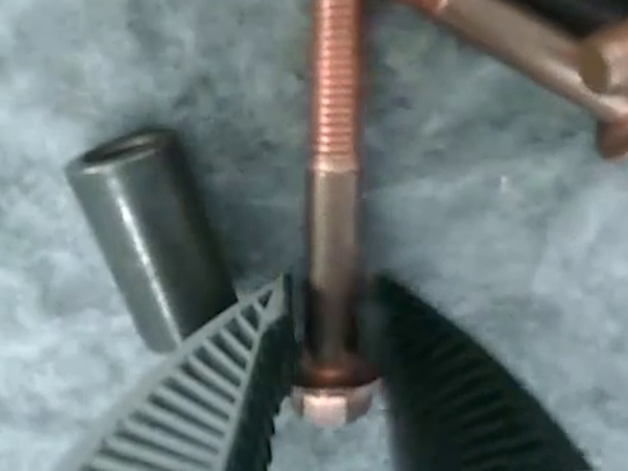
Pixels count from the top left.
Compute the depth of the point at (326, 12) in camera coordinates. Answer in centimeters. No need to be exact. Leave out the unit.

11

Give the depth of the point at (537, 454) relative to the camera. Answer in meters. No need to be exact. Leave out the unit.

0.08

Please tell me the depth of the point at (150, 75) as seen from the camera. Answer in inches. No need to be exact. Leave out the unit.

5

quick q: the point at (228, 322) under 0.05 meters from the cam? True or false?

False.

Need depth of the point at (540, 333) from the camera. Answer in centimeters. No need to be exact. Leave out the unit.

14

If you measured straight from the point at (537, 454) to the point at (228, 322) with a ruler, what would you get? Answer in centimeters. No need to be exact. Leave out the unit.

5

